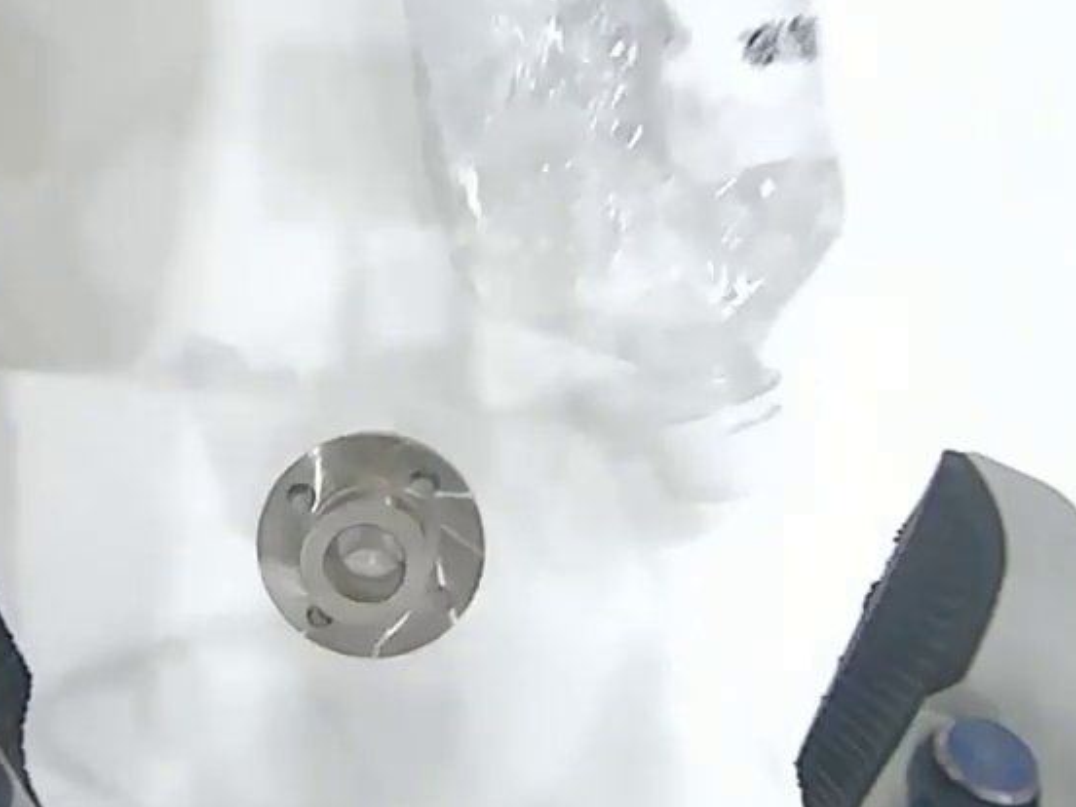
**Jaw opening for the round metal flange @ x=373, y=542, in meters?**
Around 0.06m.

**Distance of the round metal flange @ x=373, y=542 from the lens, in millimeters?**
Around 240mm.

